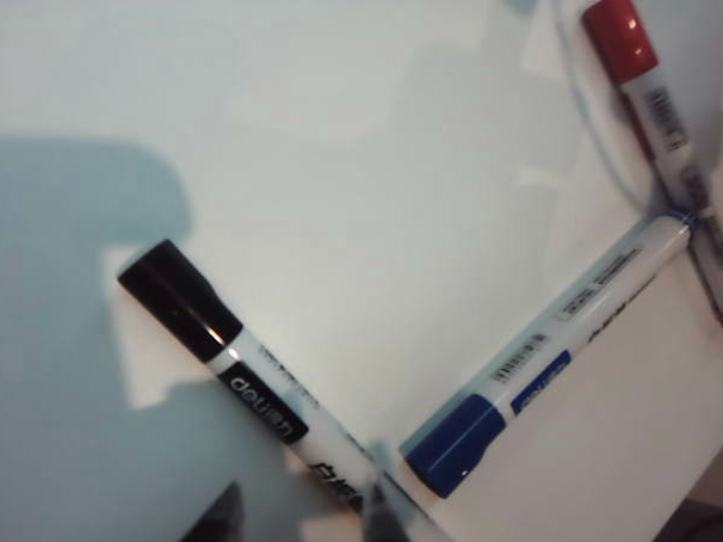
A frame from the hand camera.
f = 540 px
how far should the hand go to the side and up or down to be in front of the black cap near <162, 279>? Left by 4.0 centimeters, up by 1.5 centimeters.
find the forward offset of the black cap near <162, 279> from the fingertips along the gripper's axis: 5.5 centimeters.
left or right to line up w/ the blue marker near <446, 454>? Right.
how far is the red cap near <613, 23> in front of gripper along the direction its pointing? 15.2 centimeters.
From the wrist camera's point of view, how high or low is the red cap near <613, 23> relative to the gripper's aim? Up by 6.8 centimeters.
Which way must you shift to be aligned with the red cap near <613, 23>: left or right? Right.
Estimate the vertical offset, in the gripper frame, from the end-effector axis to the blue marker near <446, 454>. Down by 4.4 centimeters.
